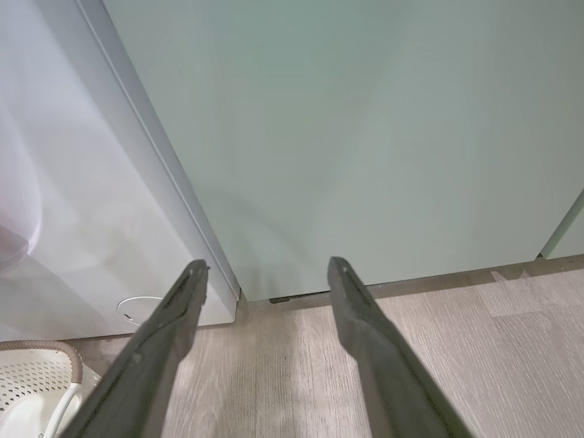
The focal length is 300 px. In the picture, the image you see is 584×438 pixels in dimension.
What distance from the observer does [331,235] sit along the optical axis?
35.4 centimetres

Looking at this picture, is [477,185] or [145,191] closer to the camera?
[145,191]

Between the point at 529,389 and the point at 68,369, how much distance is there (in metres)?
0.635

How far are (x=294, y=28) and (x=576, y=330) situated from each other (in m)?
0.565

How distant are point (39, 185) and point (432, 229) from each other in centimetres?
41.9

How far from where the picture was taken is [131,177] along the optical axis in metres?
0.259

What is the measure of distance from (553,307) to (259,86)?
55.3 cm

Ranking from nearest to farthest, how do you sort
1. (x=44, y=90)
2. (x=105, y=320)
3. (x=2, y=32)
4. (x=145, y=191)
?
(x=2, y=32), (x=44, y=90), (x=145, y=191), (x=105, y=320)

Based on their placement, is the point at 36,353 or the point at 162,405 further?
the point at 36,353

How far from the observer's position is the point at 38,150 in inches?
8.99

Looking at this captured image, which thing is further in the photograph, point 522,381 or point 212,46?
point 522,381

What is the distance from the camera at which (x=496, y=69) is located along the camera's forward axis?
23.5 cm

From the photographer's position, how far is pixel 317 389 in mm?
436

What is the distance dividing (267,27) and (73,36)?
0.431ft

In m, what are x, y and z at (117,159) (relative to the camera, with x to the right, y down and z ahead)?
(-0.151, -0.052, 0.244)

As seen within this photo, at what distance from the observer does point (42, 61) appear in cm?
18.2

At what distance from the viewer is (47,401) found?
443mm

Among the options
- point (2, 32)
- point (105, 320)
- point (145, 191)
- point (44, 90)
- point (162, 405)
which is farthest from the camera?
point (105, 320)

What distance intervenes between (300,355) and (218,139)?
1.212 feet

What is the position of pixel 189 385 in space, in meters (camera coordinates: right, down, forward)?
(-0.163, 0.266, 0.458)

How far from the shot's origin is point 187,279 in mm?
90

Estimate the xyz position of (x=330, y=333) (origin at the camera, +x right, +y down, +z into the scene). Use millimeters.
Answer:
(61, 188, 493)

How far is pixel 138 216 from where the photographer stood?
0.294 metres
